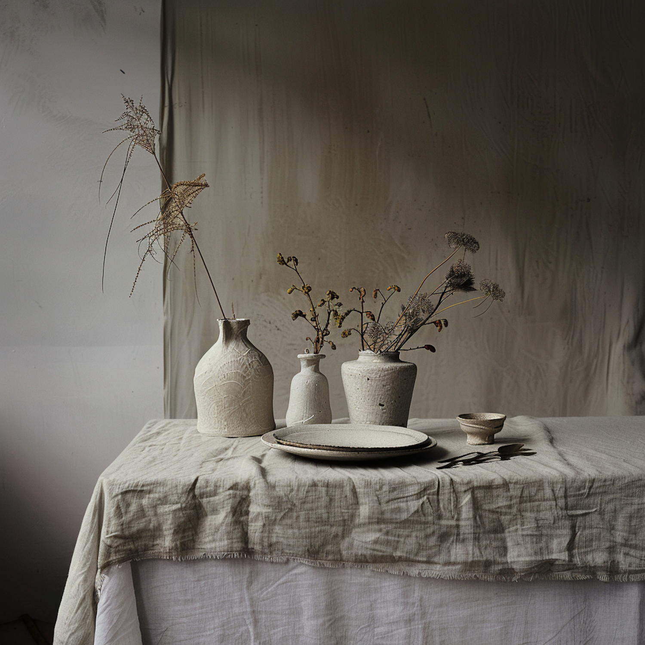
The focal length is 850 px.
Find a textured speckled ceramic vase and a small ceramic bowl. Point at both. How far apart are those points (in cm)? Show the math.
Textured speckled ceramic vase: at (234, 385), depth ≈ 138.5 cm
Small ceramic bowl: at (481, 426), depth ≈ 133.5 cm
Offset across the image ≈ 39.7 cm
Depth offset = 138.5 - 133.5 = 5.0 cm
Total distance = √(offset across the image² + depth offset²) = √(39.7² + 5.0²) = 40.0 cm
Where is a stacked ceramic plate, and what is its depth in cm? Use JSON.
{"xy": [348, 441], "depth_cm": 131.9}
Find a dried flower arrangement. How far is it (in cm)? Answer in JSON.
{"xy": [166, 197], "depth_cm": 142.9}
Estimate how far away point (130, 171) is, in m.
1.85
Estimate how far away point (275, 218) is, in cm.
189.9
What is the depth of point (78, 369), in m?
1.85
